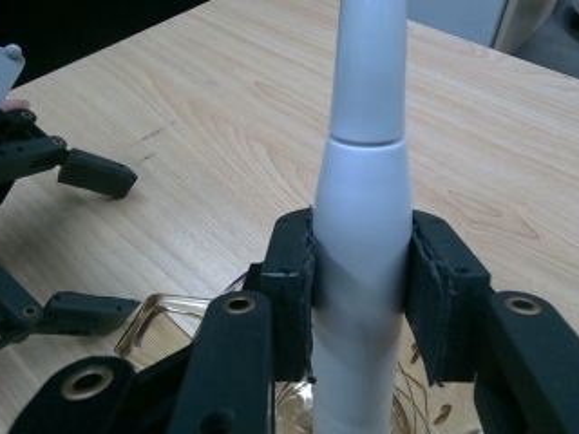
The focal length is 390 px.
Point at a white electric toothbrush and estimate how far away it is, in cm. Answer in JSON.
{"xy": [360, 221], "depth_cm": 8.4}
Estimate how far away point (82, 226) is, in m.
0.250
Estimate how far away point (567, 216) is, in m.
0.249
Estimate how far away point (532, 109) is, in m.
0.316
